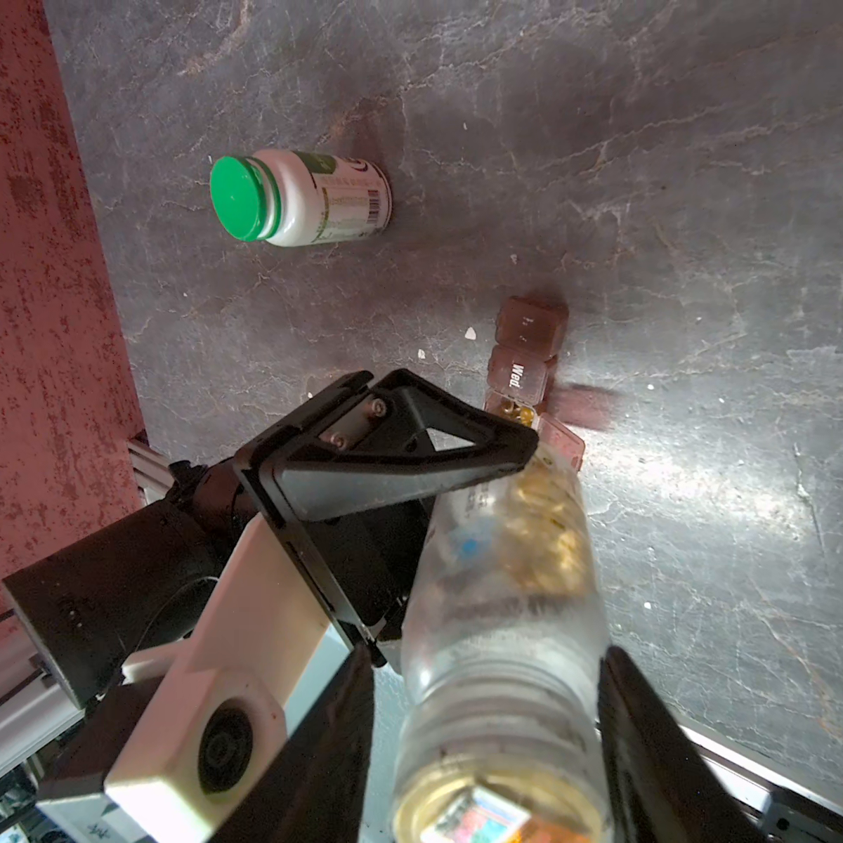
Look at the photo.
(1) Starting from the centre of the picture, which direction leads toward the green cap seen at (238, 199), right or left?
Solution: left
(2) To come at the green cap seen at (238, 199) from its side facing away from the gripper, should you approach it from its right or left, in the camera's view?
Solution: left
